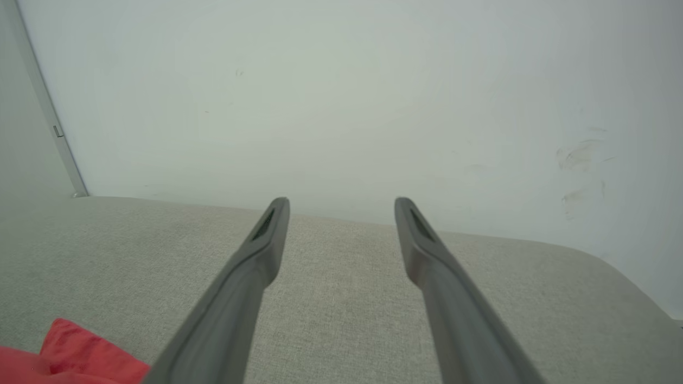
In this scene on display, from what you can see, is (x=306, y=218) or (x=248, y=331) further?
(x=306, y=218)

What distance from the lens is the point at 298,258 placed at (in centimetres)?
36.8

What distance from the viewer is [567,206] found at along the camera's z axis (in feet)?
1.872

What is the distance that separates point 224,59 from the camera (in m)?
0.597

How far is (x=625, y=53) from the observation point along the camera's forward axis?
0.445 metres

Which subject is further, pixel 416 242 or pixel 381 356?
pixel 381 356

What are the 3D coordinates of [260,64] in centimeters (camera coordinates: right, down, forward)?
(-18.1, -28.4, 58.5)

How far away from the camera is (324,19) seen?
0.525 m

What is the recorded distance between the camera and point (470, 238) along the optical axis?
448mm

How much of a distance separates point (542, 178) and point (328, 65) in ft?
1.678

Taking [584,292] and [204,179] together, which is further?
[204,179]

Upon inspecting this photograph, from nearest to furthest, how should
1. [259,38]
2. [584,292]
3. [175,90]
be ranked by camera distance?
[584,292] → [259,38] → [175,90]

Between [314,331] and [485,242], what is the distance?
0.321m

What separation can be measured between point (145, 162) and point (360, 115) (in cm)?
65.4

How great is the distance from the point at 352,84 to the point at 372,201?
275mm

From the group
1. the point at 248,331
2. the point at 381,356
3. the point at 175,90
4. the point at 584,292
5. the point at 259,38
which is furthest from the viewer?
the point at 175,90

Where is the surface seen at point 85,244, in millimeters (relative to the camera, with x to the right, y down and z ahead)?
(-390, 81, 385)

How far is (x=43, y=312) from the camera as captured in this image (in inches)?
10.60

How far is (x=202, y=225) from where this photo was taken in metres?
0.452

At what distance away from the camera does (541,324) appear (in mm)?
279

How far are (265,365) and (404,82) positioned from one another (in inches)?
20.61

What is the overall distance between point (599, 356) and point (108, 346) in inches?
17.87

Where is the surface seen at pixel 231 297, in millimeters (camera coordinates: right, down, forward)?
(-28, 27, 67)
